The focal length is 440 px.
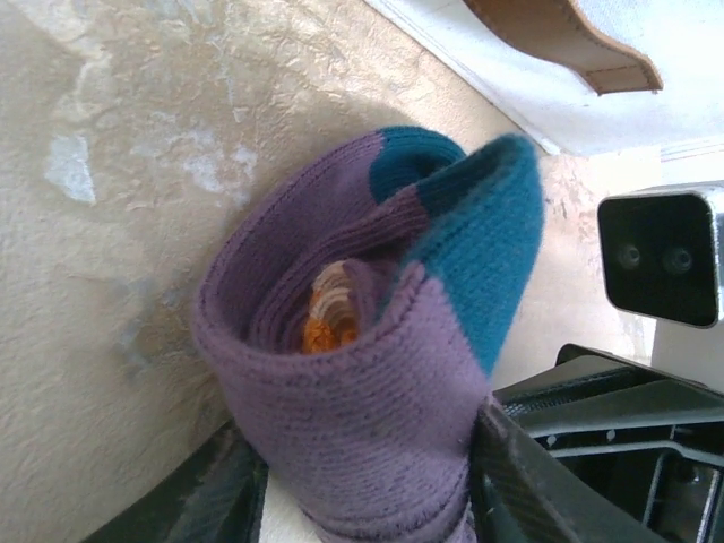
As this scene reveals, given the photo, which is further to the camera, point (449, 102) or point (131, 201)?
point (449, 102)

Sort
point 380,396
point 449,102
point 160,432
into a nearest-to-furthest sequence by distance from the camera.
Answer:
point 380,396 < point 160,432 < point 449,102

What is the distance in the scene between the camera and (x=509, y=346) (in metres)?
0.197

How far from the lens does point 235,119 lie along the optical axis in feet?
0.324

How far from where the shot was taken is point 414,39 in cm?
15.3

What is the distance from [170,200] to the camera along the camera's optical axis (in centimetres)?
8.7

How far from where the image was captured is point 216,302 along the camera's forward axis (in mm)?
84

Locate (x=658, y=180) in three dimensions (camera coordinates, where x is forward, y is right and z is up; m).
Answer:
(0.525, 0.363, 0.106)

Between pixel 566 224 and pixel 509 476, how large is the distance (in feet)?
0.754

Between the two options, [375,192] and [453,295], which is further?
[375,192]

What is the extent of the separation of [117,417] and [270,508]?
43 mm

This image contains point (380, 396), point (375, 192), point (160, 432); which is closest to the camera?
point (380, 396)

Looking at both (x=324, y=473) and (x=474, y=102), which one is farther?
(x=474, y=102)

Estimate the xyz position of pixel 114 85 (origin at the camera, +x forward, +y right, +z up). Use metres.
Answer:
(0.080, -0.045, 0.034)

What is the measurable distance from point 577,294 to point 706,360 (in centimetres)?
13.4

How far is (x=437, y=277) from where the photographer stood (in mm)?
64

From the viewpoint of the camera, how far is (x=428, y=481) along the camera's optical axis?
7.5 cm

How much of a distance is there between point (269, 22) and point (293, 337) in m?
0.077

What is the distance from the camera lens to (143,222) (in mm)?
83

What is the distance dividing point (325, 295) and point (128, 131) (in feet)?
0.158

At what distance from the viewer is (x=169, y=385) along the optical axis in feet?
0.278

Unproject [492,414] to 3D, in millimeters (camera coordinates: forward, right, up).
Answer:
(80, 25, -26)

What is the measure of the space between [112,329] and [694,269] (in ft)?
0.498
